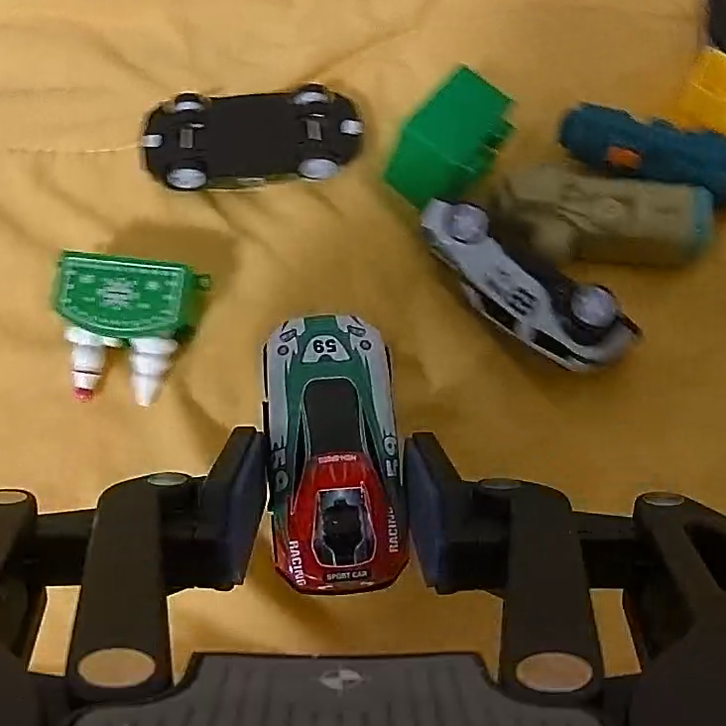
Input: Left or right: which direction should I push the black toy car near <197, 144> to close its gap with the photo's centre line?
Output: right
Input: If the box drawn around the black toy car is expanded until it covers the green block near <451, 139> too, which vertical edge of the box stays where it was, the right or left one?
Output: left
